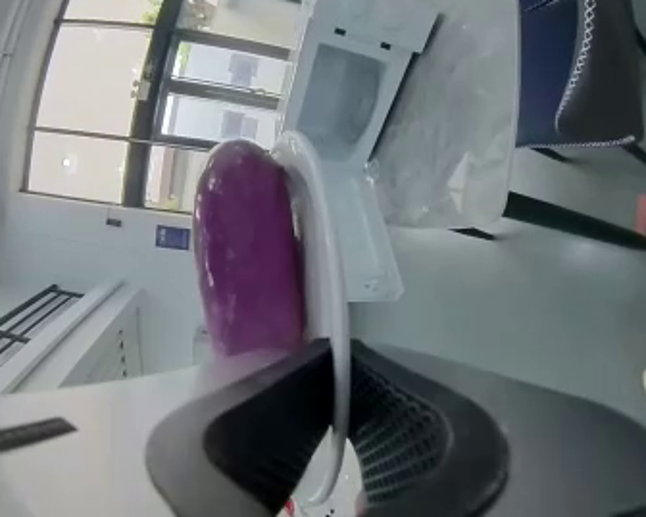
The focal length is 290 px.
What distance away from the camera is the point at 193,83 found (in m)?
3.316

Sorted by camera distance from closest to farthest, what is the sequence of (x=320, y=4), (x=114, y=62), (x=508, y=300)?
1. (x=320, y=4)
2. (x=508, y=300)
3. (x=114, y=62)

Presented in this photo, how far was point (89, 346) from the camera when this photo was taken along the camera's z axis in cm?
249.6

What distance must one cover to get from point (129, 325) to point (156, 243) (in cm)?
116.1

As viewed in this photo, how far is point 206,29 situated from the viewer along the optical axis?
10.154 feet

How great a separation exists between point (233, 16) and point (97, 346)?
440.4 cm

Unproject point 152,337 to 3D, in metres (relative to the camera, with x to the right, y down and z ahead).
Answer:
(-2.443, 1.195, 3.959)

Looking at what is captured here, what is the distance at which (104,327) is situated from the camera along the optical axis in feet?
9.299

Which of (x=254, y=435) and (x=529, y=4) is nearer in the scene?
(x=254, y=435)

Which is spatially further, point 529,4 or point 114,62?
point 114,62

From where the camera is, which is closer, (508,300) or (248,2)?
(508,300)

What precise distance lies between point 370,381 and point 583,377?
3.498 ft

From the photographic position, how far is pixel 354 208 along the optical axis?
2.134ft

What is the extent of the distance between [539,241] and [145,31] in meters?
4.806

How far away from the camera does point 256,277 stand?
0.403ft

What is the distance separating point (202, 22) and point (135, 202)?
8.693ft

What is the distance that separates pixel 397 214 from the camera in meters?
0.607

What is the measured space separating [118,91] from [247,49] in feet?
6.134

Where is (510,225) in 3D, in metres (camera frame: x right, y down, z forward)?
(0.738, -0.108, 1.012)

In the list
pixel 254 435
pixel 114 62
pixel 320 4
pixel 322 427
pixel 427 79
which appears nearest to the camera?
pixel 254 435

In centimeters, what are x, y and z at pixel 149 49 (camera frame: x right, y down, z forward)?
(-240.9, -267.7, 296.4)

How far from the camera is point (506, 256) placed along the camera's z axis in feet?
3.385

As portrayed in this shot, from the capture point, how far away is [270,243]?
12.1cm
